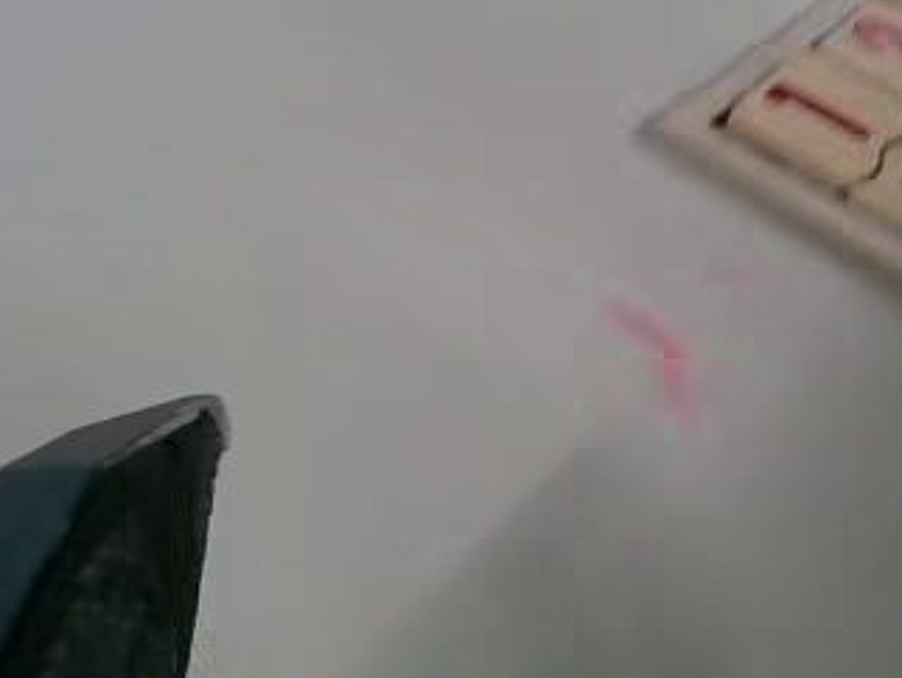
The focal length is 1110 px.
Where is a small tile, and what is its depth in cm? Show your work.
Position in the image: (816, 116)
Opposite edges: (763, 82), (880, 154)
Apparent size = √((880 − 763)² + (154 − 82)²) = 137 px
Physical size ≈ 2.7 cm
Distance from the camera = focal length × physical size / apparent size = 1110 × 2.7 / 137 = 21.9 cm
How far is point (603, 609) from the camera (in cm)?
13.7
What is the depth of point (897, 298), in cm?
18.8
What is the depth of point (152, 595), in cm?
8.2
